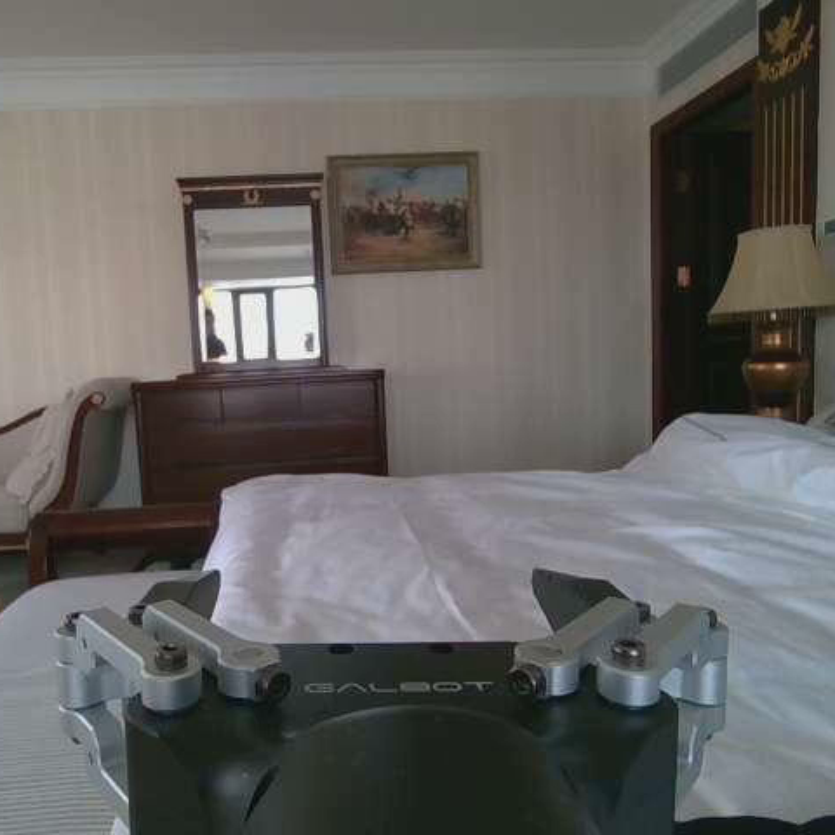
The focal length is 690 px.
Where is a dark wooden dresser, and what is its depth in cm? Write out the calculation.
Pixel: (211, 430)
Endpoints: (140, 442), (383, 422)
Span in pixels = √((383 − 140)² + (442 − 422)²) = 244 px
Real span ≈ 112.6 cm
Distance from the camera = focal length × real span ÷ span in pixels = 690 × 112.6 ÷ 244 = 318.4 cm
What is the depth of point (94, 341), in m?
3.547
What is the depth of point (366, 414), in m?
3.226
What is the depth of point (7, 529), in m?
2.896
